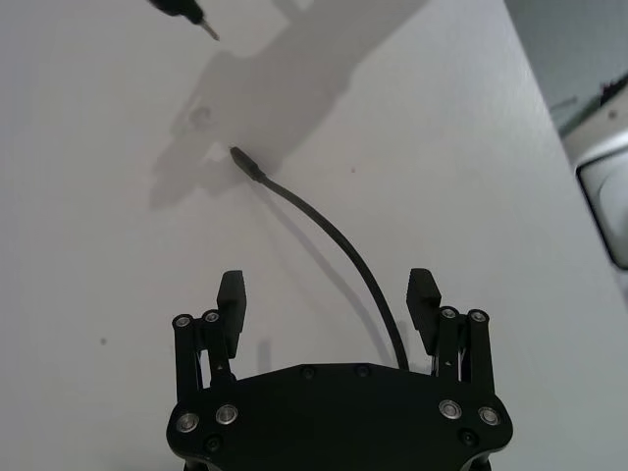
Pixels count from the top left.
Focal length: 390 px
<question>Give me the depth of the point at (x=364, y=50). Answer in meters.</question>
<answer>0.285 meters</answer>
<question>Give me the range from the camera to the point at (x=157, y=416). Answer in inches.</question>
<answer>10.1 inches</answer>
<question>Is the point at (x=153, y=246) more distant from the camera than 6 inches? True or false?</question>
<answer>true</answer>
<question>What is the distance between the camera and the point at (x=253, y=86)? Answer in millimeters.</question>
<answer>297 millimeters</answer>
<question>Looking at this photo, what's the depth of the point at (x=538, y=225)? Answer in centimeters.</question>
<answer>23.4 centimeters</answer>
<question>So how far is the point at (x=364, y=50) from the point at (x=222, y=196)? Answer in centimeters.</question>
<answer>15.1 centimeters</answer>
